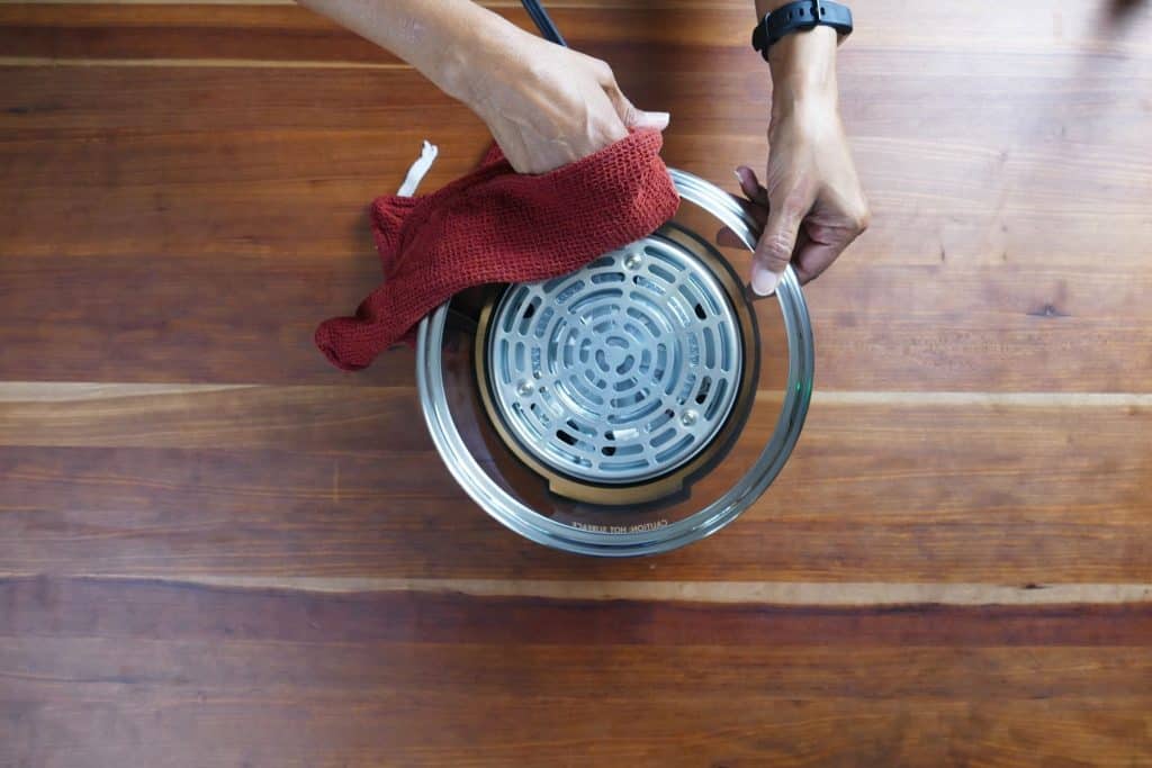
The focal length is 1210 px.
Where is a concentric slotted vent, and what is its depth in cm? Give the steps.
Position in the image: (617, 363)
Opposite edges: (498, 412), (734, 317)
Apparent size = √((734 − 498)² + (412 − 317)²) = 254 px
Actual size ≈ 20.5 cm
Distance from the camera = focal length × actual size ÷ apparent size = 1210 × 20.5 ÷ 254 = 97.7 cm
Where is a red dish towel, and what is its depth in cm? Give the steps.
Position in the image: (498, 236)
Opposite edges: (316, 333), (662, 163)
Apparent size = √((662 − 316)² + (333 − 163)²) = 386 px
Actual size ≈ 29.5 cm
Distance from the camera = focal length × actual size ÷ apparent size = 1210 × 29.5 ÷ 386 = 92.5 cm
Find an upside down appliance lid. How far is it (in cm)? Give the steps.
Position in the image: (621, 387)
Opposite edges: (441, 452), (808, 322)
Apparent size = √((808 − 441)² + (452 − 322)²) = 389 px
Actual size ≈ 31.5 cm
Distance from the camera = focal length × actual size ÷ apparent size = 1210 × 31.5 ÷ 389 = 98.0 cm
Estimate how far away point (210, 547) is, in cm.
108.4
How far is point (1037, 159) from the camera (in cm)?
111.8
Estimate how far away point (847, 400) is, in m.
1.089
